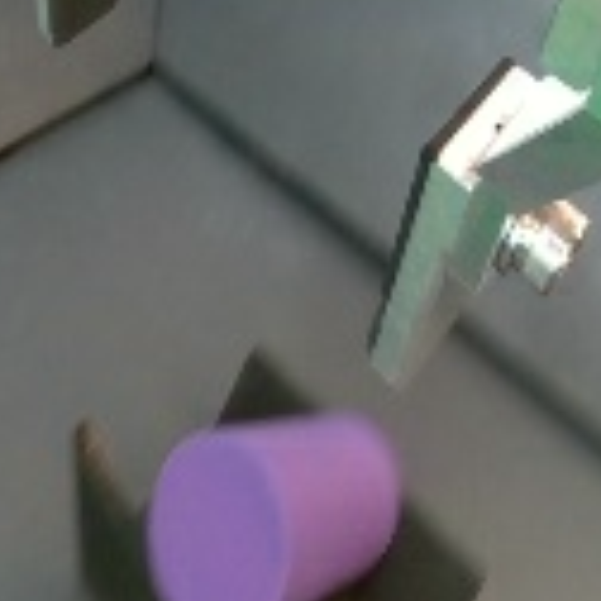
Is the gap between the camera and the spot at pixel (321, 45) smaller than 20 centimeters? no
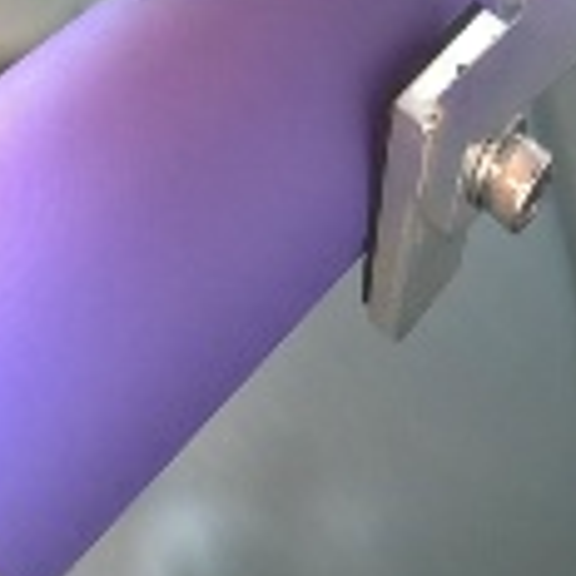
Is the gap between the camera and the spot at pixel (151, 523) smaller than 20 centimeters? no
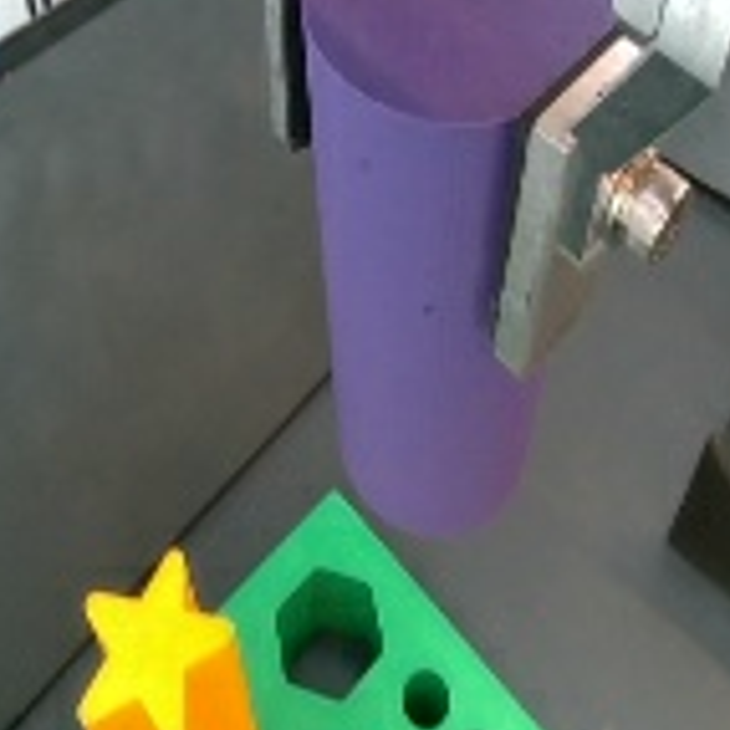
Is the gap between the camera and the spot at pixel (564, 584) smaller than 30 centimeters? no
